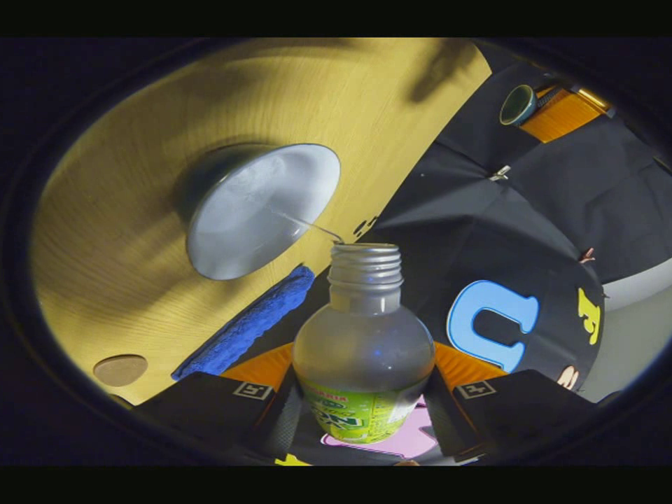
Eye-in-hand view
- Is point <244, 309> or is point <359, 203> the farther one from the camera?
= point <359, 203>
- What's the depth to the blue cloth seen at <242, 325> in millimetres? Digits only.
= 250
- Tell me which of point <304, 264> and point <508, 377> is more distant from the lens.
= point <304, 264>
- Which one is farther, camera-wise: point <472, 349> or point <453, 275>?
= point <453, 275>
